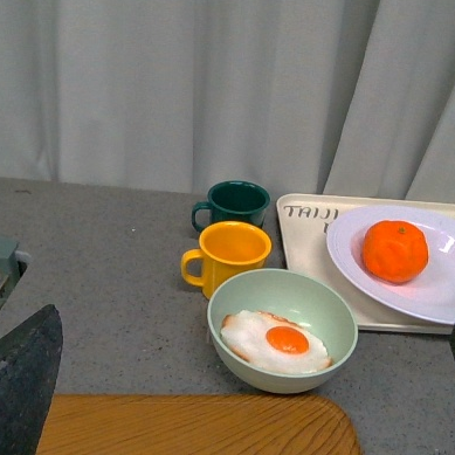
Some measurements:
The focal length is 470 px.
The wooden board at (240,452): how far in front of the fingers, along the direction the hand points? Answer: 14.7 cm.
